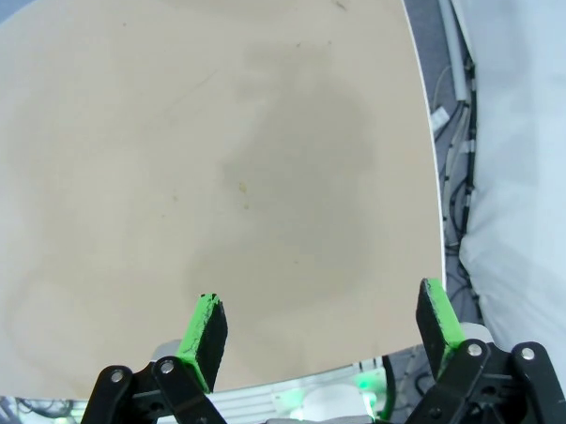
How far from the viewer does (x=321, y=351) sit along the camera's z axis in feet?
1.270

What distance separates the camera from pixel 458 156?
3.613ft

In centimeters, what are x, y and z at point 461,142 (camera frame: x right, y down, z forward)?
(63.8, -25.2, 109.0)

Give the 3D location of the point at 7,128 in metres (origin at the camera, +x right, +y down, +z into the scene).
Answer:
(-0.335, -0.101, 0.310)

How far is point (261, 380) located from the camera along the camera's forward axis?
39.6 cm

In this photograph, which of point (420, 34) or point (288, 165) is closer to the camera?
point (288, 165)

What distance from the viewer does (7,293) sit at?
35.7cm

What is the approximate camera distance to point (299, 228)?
1.143 feet

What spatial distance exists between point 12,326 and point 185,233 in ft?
1.086

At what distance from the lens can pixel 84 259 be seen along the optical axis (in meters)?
0.349

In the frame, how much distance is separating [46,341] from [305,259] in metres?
0.382

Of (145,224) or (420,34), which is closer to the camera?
(145,224)

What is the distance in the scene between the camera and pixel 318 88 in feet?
1.043

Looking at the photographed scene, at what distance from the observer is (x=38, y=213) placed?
1.099ft

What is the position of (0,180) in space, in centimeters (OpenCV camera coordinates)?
(-35.6, -4.0, 32.3)

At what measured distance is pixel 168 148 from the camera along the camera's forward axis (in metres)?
0.325

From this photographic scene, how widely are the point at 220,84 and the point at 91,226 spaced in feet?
0.686

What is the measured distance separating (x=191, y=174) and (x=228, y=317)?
6.39 inches

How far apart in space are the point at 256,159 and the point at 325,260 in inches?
5.02

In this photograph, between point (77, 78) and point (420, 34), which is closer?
point (77, 78)

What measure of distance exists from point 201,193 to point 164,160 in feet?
0.166
